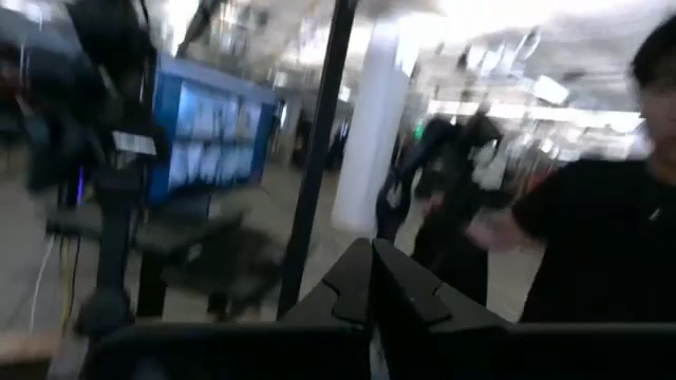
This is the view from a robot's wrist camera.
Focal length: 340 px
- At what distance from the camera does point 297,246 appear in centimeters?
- 78.1cm
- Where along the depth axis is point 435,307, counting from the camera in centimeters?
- 6.4cm
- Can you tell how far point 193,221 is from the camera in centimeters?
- 102.8cm
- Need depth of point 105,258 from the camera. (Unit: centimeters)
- 58.7cm
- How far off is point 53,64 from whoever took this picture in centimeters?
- 32.4cm
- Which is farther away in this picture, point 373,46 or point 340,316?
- point 373,46
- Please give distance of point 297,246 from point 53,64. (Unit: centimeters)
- 54.8cm
